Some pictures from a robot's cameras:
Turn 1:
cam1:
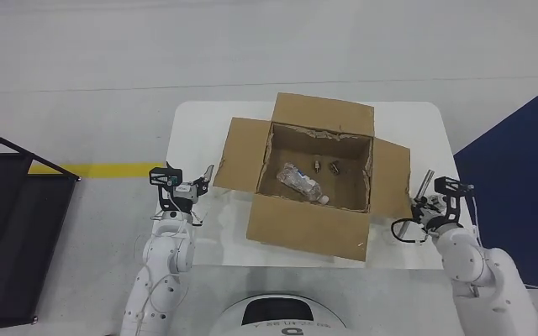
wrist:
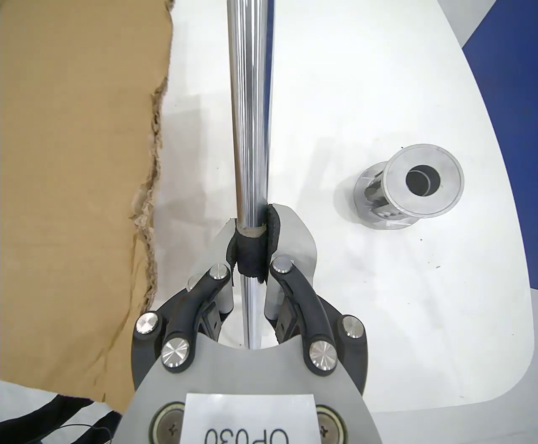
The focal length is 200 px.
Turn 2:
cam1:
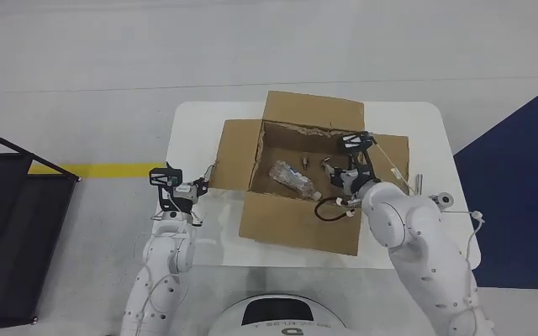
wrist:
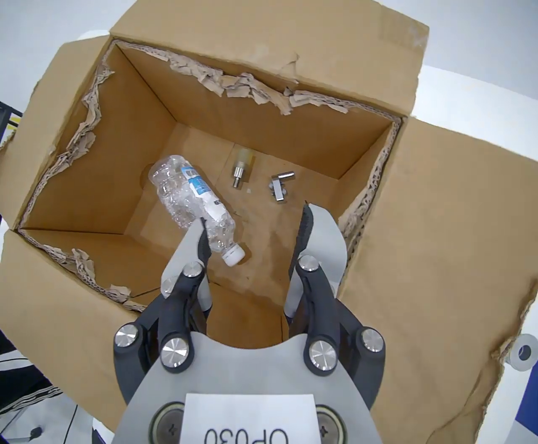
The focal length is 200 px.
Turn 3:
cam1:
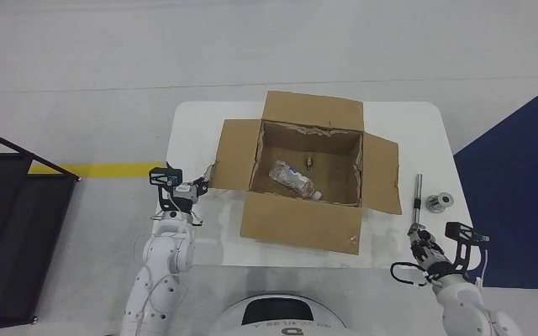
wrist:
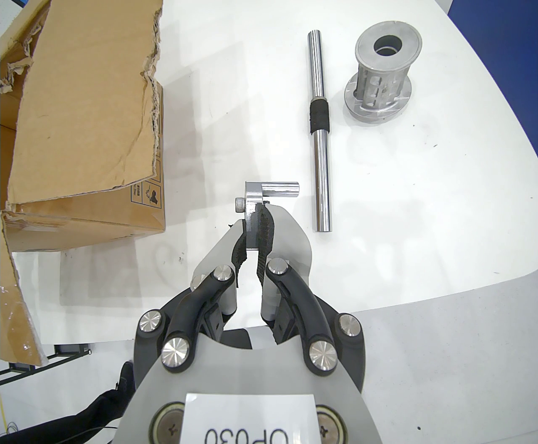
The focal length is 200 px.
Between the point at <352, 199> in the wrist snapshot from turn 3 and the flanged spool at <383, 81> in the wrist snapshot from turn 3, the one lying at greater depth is the point at <352, 199> in the wrist snapshot from turn 3.
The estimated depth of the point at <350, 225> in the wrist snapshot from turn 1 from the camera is 0.65 meters.
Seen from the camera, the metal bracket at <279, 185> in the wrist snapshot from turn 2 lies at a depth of 0.30 meters.
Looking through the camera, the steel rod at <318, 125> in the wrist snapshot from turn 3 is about 0.20 meters away.
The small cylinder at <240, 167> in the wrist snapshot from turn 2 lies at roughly 0.31 meters from the camera.
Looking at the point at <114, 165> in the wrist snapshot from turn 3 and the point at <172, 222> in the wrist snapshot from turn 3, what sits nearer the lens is the point at <114, 165> in the wrist snapshot from turn 3.
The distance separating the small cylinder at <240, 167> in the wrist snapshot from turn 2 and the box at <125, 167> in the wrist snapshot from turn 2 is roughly 0.16 meters.
